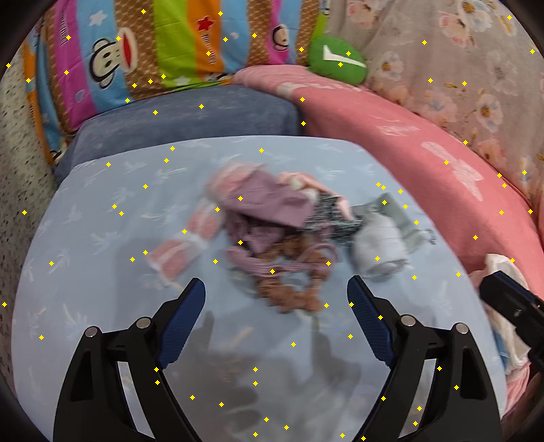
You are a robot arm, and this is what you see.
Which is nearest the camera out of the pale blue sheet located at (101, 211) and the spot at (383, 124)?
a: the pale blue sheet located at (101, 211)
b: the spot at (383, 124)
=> a
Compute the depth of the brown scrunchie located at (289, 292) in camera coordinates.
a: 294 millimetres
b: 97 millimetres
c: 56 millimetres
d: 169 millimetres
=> d
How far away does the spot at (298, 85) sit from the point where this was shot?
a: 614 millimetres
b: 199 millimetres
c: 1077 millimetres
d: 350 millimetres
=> a
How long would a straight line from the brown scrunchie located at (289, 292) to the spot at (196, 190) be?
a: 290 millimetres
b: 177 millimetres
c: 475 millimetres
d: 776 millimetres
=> b
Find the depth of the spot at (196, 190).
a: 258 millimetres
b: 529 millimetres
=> a
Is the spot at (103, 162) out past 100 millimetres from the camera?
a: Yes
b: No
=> a
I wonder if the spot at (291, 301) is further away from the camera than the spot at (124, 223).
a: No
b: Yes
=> a
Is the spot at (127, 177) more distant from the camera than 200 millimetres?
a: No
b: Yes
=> b
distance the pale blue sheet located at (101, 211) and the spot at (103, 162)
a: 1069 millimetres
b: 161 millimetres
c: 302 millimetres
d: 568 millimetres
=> b
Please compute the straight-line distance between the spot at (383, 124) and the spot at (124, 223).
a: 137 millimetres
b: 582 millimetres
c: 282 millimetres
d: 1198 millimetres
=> b
